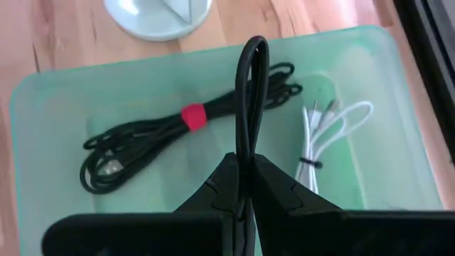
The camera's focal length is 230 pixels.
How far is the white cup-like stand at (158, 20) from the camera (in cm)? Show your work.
Real size ≈ 8.1 cm
Endpoints: (115, 20), (203, 20)
Apparent size = 203 - 115 = 88 px
Distance = focal length * real size / apparent size = 230 * 8.1 / 88 = 21.2 cm
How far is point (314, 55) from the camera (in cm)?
20.5
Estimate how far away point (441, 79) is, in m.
0.216
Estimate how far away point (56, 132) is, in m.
0.200
